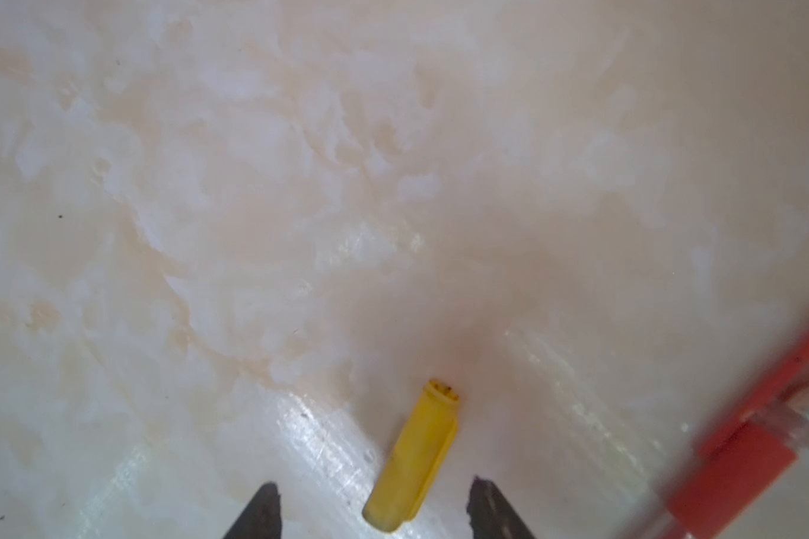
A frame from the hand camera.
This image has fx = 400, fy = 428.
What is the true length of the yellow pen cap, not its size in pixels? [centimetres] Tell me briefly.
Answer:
About 4.5 cm, I think.
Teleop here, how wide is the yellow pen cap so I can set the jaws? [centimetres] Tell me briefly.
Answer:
Just about 1.5 cm.
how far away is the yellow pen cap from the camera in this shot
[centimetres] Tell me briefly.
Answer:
About 11.6 cm.
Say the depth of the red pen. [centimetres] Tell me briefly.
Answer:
Maybe 10.0 cm.
